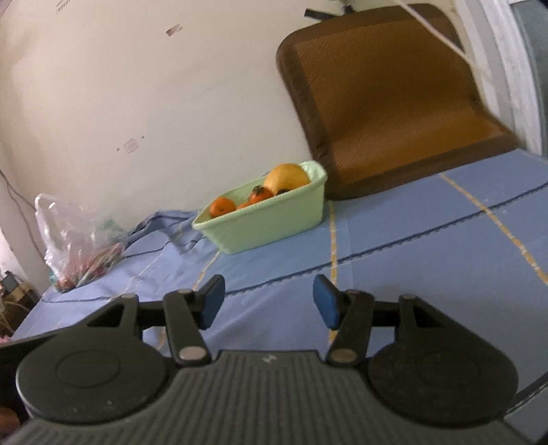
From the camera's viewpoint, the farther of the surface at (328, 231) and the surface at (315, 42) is the surface at (315, 42).
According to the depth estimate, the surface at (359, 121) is 391 mm from the camera.
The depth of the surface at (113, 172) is 509 mm.
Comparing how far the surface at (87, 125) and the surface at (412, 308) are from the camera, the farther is the surface at (87, 125).
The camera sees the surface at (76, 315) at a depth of 313 mm.
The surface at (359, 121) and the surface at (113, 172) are 533 mm apart.
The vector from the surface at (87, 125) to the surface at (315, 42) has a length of 525 mm.
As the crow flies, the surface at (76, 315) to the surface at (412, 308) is 463 mm.
